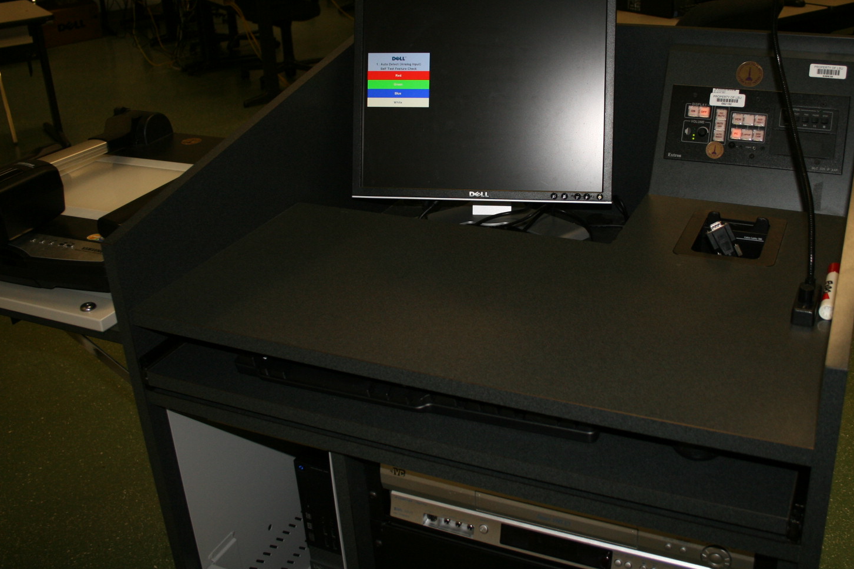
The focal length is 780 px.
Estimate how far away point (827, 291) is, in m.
0.874
